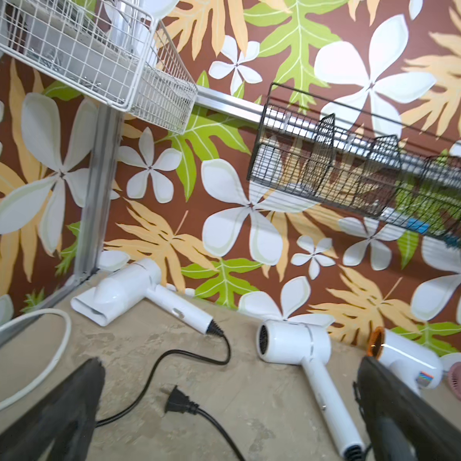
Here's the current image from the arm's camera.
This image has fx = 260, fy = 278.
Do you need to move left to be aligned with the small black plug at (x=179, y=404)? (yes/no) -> Yes
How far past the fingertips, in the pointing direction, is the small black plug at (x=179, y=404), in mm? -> About 130 mm along the axis.
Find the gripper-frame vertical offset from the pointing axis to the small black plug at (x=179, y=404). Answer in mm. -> Move 240 mm down.
